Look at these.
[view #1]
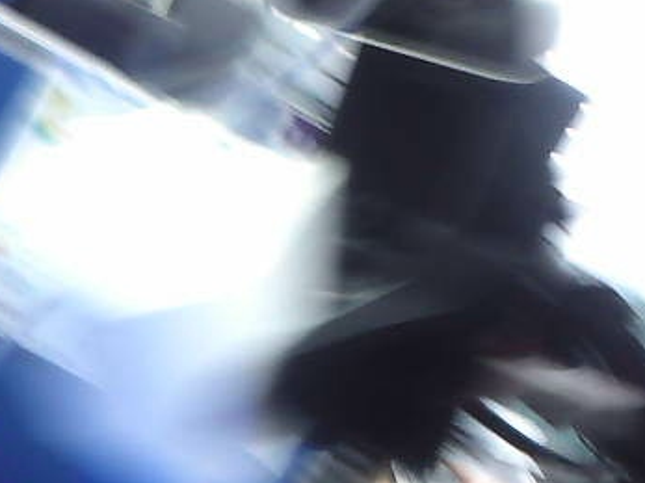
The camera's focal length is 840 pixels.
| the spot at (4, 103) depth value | 0.61 meters |
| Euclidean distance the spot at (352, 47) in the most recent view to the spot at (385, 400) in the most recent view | 0.09 meters |
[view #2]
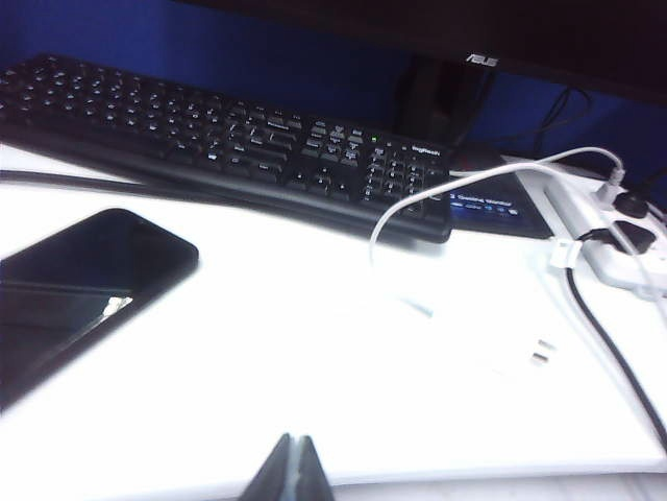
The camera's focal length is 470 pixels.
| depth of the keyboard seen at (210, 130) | 0.43 meters |
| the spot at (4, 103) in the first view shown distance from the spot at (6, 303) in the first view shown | 0.15 meters |
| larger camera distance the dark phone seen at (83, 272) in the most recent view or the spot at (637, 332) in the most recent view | the spot at (637, 332) in the most recent view |
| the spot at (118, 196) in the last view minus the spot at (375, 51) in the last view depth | -0.17 meters |
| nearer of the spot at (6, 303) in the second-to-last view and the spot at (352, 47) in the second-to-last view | the spot at (352, 47) in the second-to-last view |
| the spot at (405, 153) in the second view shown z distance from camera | 0.47 meters |
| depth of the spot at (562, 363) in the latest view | 0.34 meters |
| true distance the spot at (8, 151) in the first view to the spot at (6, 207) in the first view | 0.04 meters |
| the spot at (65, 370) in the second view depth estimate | 0.25 meters |
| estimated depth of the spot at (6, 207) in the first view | 0.62 meters |
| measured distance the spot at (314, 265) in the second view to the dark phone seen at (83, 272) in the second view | 0.16 meters |
